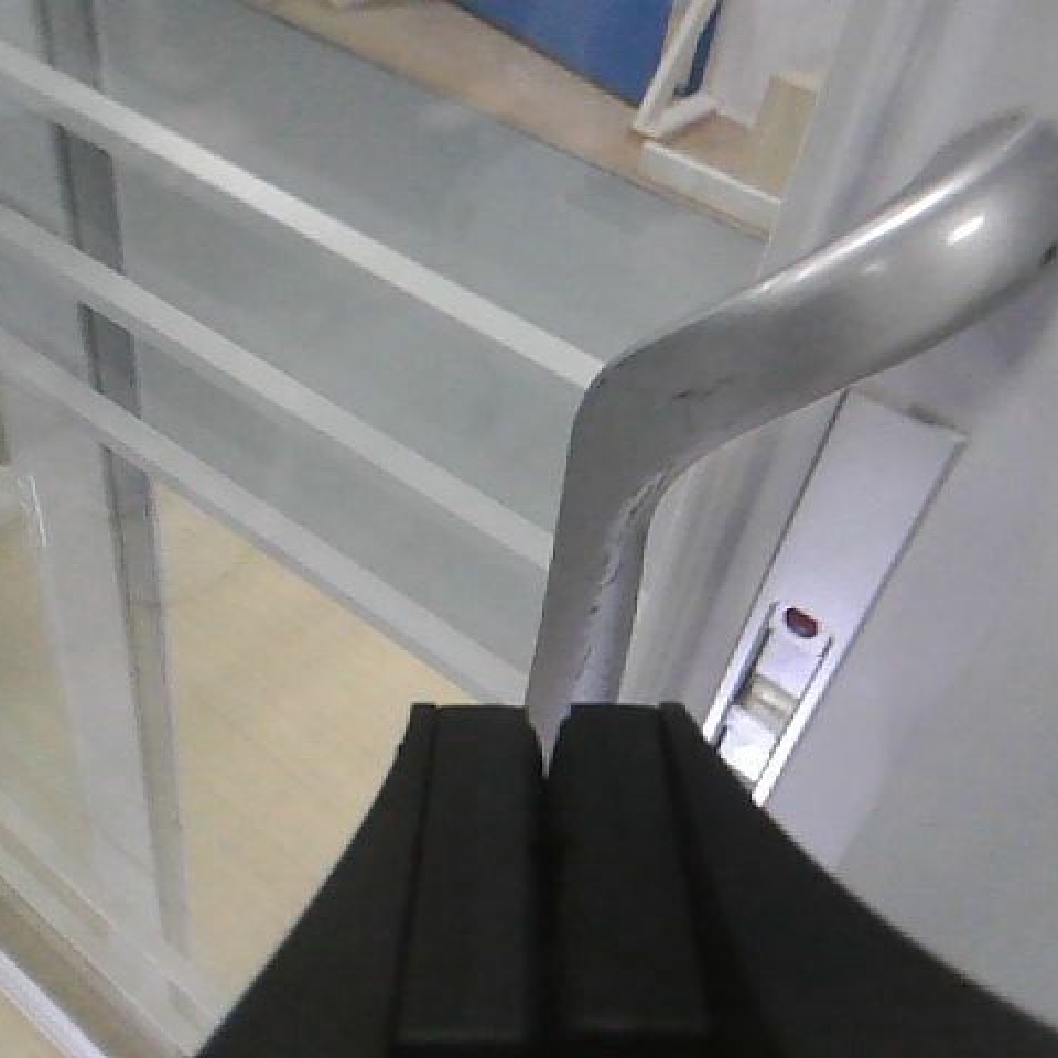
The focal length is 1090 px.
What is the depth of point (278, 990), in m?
0.08
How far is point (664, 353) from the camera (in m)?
0.22
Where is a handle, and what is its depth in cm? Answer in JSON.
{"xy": [790, 285], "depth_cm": 19.9}
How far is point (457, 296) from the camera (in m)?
0.34
